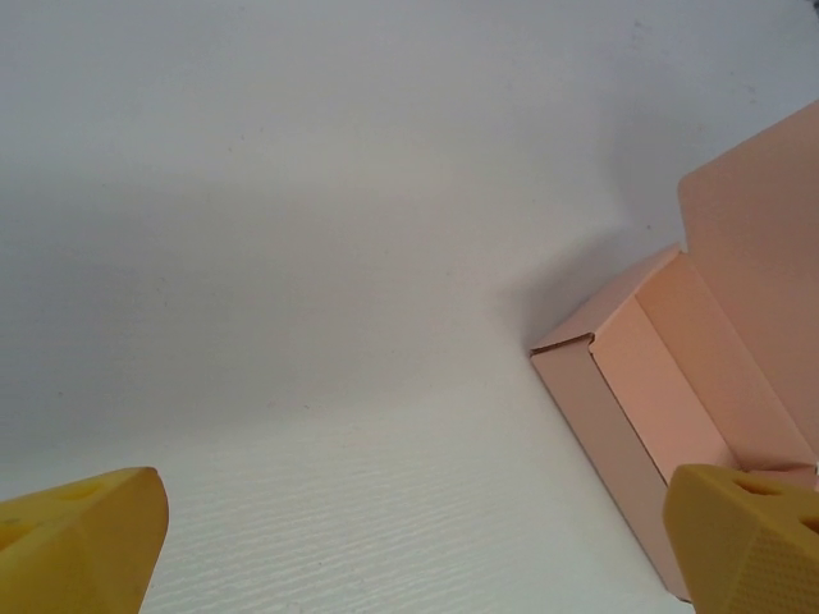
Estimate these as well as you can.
Lining my fingers up with the box at (x=686, y=363) takes a sideways move of 155 millimeters right.
To be level with the box at (x=686, y=363), the gripper must still advance 173 millimeters.
